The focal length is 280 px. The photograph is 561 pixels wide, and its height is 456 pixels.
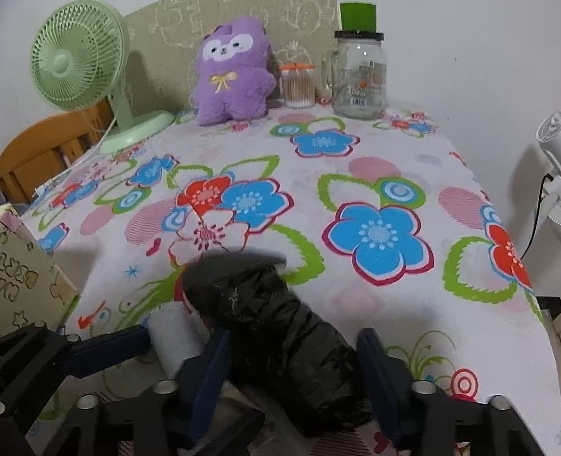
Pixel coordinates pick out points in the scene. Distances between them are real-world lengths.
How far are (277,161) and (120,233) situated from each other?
17.7 centimetres

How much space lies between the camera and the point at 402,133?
13.25 inches

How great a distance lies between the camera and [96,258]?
211 millimetres

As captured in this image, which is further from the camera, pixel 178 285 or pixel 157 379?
pixel 178 285

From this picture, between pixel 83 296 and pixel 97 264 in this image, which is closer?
pixel 83 296

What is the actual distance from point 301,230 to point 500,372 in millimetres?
166

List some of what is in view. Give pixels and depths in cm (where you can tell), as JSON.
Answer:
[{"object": "green desk fan", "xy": [73, 55]}, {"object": "flowered cloth", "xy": [385, 316], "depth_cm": 14.1}, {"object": "purple plush toy", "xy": [231, 72], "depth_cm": 38.8}, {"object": "wooden chair", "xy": [37, 155]}, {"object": "glass jar", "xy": [358, 79]}]

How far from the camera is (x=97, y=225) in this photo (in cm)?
25.2

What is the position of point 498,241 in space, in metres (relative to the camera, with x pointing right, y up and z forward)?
(0.178, -0.004, 0.174)

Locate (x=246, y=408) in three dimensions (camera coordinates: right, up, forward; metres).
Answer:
(-0.016, -0.076, 0.099)

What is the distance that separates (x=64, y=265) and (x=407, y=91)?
60.3 cm

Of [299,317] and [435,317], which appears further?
[435,317]

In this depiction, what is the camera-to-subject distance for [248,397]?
4.52 inches

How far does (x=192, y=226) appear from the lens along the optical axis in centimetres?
22.3

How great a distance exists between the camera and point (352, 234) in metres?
0.194

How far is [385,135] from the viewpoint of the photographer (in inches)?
13.09

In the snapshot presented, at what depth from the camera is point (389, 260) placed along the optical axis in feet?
0.565

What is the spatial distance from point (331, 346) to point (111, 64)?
49.1cm
